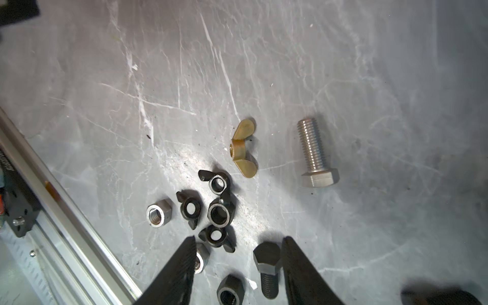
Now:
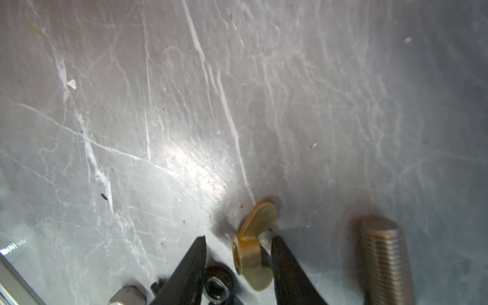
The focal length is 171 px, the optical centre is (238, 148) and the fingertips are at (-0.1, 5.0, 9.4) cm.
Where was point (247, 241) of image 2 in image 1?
[237, 140]
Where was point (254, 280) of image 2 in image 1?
[243, 168]
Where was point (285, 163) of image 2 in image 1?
[257, 97]
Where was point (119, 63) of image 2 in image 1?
[164, 52]
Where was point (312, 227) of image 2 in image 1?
[274, 134]
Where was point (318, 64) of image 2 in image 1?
[270, 41]
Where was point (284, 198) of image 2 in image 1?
[258, 118]
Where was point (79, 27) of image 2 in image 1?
[143, 35]
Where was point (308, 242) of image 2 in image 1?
[273, 144]
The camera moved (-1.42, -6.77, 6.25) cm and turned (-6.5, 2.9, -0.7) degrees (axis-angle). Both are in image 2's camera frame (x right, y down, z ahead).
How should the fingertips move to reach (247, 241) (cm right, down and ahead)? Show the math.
Match in image 1: (237, 140)
Lens distortion: small
Corrected for the turn = (237, 140) rotated by (6.5, -2.9, 0.7) degrees = (228, 120)
Shift in y = 120 - 241 = -121 px
Pixels from centre = 120 - 148 = -28 px
Depth = (focal length * move down - pixels from centre * move ahead) / shift = (171 * (-6.77) - (-28) * 6.25) / (-121) = (-1157.67 - (-175)) / (-121) = -982.67 / (-121) = 8.1 cm
Right of the camera ≈ 0.4 cm
Down from the camera ≈ 4.2 cm
From the fingertips = (right, down, depth) - fingertips = (0.4, 4.2, 8.1) - (-0.1, 5.0, 9.4) = (0.5, -0.8, -1.3) cm
Between the fingers? maybe
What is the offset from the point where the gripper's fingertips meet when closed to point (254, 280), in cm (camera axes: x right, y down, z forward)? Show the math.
Match in image 1: (243, 168)
Lens distortion: small
Corrected for the turn = (243, 168) rotated by (6.5, -2.9, 0.7) degrees = (234, 149)
Shift in y = 149 - 280 = -131 px
Pixels from centre = 149 - 148 = 1 px
Depth = (focal length * move down - pixels from centre * move ahead) / shift = (171 * (-6.77) - 1 * 6.25) / (-131) = (-1157.67 - 6.25) / (-131) = -1163.92 / (-131) = 8.9 cm
Right of the camera ≈ 0.8 cm
Down from the camera ≈ 6.5 cm
From the fingertips = (right, down, depth) - fingertips = (0.8, 6.5, 8.9) - (-0.1, 5.0, 9.4) = (0.9, 1.5, -0.5) cm
Between the fingers? maybe
